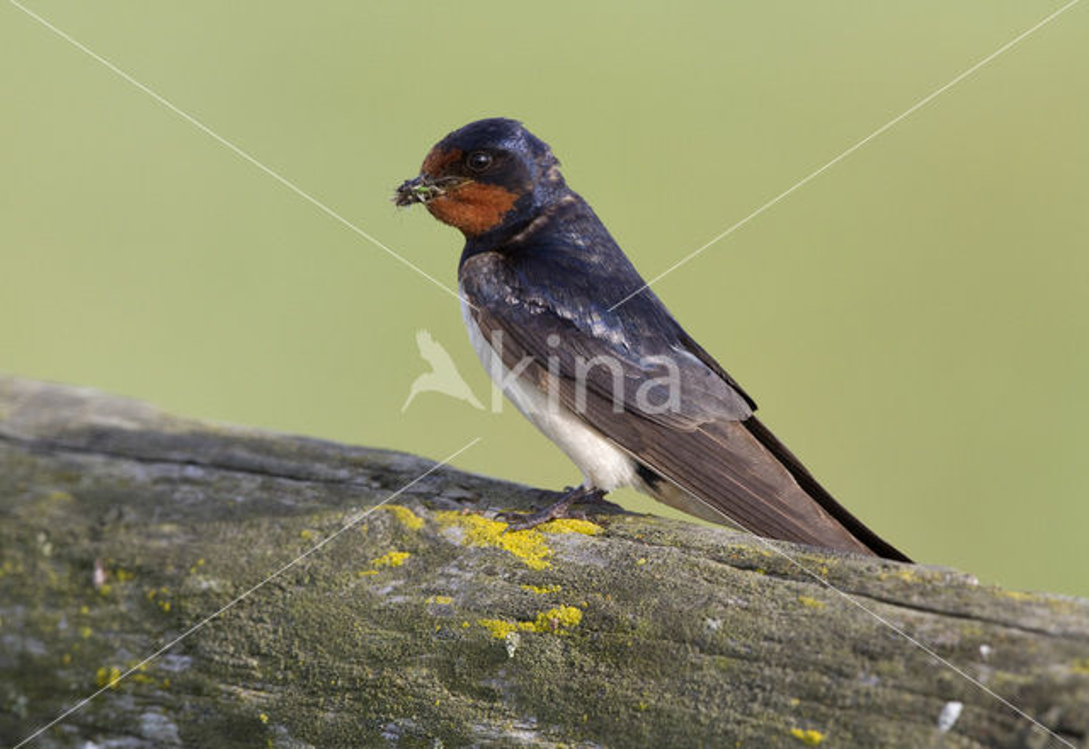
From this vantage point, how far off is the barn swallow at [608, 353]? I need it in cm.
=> 40.6 cm
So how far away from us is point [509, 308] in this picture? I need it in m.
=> 0.413 m
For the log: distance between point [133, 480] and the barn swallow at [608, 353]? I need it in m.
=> 0.120 m
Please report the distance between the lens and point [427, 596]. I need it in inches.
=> 12.1 in
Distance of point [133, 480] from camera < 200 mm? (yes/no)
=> no
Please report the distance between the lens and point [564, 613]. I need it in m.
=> 0.296 m
